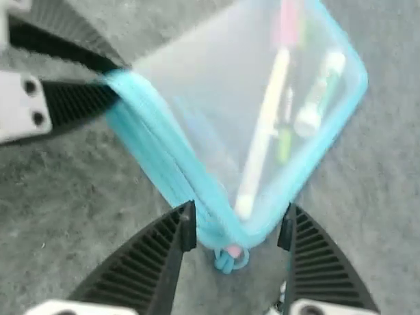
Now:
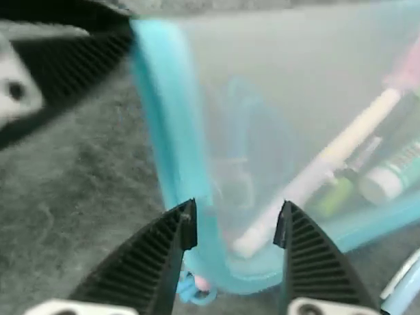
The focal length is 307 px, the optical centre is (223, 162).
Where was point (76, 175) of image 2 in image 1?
[31, 152]
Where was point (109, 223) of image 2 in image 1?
[56, 199]
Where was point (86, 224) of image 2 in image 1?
[34, 198]
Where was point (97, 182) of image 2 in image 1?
[51, 161]
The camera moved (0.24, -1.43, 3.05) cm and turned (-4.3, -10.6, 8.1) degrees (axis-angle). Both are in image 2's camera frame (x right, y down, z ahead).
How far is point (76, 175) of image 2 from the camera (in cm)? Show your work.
In image 1: (31, 152)
Lens distortion: small
Corrected for the turn = (31, 152) rotated by (4.3, 10.6, -8.1) degrees = (101, 152)
Parallax in x = 101 - 76 = 25 px
Pixels from centre = 101 - 223 = -122 px
Depth = (focal length * move right - pixels from centre * move ahead) / parallax = (307 * 0.24 - (-122) * 3.05) / 25 = (73.68 - (-372.1)) / 25 = 445.78 / 25 = 17.8 cm
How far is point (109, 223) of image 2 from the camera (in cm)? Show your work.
In image 1: (56, 199)
Lens distortion: small
Corrected for the turn = (56, 199) rotated by (4.3, 10.6, -8.1) degrees = (129, 191)
Parallax in y = 191 - 223 = -32 px
Pixels from centre = 191 - 162 = 29 px
Depth = (focal length * move down - pixels from centre * move ahead) / parallax = (307 * (-1.43) - 29 * 3.05) / (-32) = (-439.01 - 88.45) / (-32) = -527.46 / (-32) = 16.5 cm
